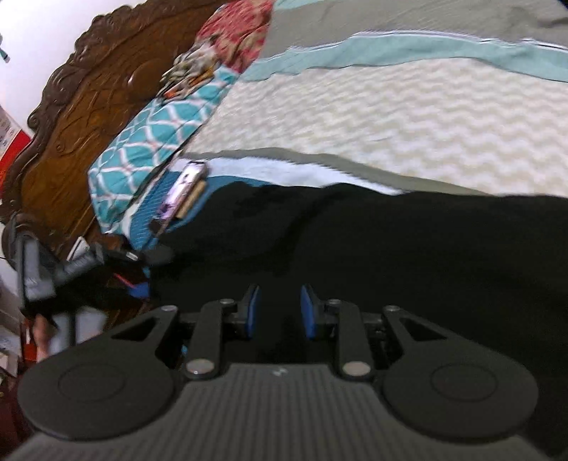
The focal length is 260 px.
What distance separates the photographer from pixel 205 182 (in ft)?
1.584

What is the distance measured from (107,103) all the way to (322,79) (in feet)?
2.734

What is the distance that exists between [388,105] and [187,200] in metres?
0.379

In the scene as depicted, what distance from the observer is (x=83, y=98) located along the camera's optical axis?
72.6cm

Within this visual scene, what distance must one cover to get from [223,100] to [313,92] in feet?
1.209

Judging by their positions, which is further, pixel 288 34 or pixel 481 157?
pixel 288 34

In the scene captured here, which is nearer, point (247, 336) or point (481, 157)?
point (247, 336)

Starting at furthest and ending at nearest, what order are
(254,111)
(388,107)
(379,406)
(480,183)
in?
(254,111) → (388,107) → (480,183) → (379,406)

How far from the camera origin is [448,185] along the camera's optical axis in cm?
22.3

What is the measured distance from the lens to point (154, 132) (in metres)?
0.675

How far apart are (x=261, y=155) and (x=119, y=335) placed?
0.382m

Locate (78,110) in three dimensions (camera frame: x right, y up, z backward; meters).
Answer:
(-0.766, 0.452, -0.732)

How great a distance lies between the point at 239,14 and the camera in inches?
30.33

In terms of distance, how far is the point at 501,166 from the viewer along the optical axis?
197 millimetres

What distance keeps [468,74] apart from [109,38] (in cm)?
118.1

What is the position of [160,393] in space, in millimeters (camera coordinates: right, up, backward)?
(-25, -36, -45)

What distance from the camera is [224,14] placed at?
2.735ft

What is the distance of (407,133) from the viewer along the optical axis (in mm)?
288

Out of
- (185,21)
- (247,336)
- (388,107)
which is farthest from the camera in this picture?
(185,21)

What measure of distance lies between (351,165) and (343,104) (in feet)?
0.503

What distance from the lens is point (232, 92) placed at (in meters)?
0.717

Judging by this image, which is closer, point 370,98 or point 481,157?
point 481,157

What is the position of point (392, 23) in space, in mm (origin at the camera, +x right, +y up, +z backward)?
(242, 432, -396)
